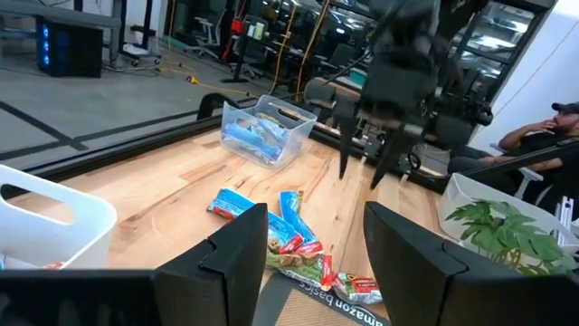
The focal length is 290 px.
Tool tip moves 10 centimeters along its heading. Still short of the bars @ (x=291, y=237) afterwards?
[A] No
[B] Yes
Answer: [B] Yes
To get my fingers lined up with the bars @ (x=291, y=237), which way and how far do I move sideways?
Answer: 1.1 centimeters left
What is the vertical displacement of the bars @ (x=291, y=237) from the gripper axis in the gripper frame?
[A] 14.0 centimeters up
[B] 14.0 centimeters down
Answer: [B] 14.0 centimeters down
